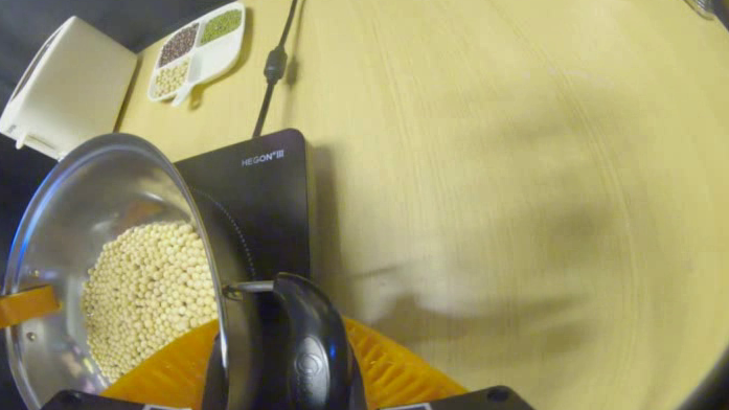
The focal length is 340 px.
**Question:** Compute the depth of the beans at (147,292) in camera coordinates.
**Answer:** The distance from the camera to the beans at (147,292) comes out to 20.4 centimeters.

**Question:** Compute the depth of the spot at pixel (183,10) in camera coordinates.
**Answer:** The distance from the camera to the spot at pixel (183,10) comes out to 38.9 centimeters.

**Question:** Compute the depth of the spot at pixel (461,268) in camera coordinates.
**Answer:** The distance from the camera to the spot at pixel (461,268) comes out to 15.5 centimeters.

